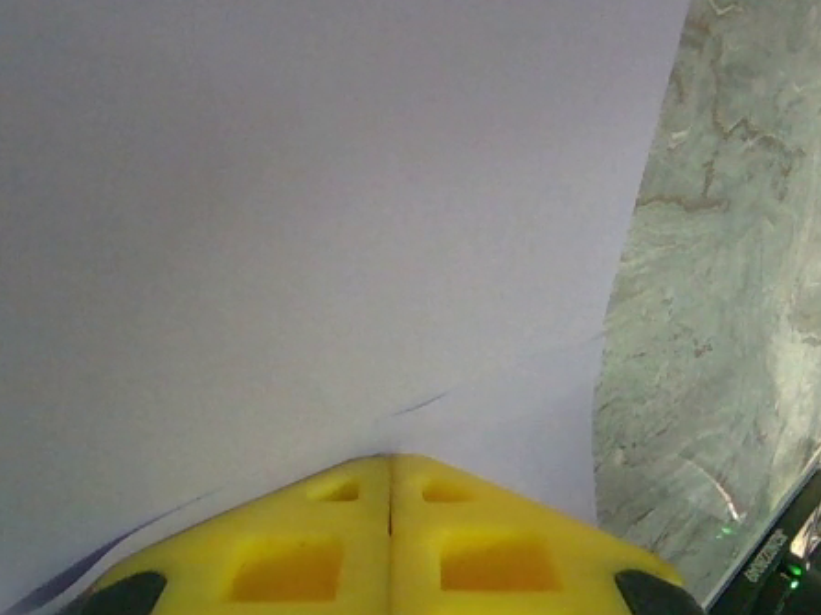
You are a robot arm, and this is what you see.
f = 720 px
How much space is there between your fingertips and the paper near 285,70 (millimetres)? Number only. 58
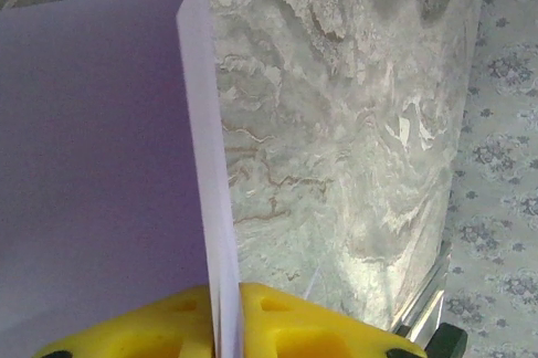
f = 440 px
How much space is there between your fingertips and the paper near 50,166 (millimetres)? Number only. 50
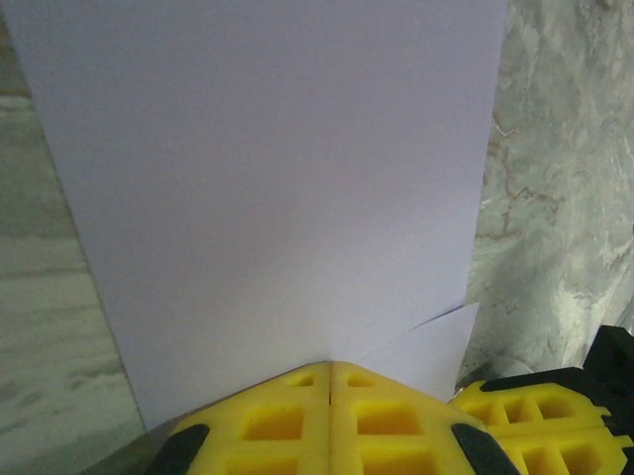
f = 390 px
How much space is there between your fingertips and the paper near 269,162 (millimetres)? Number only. 56
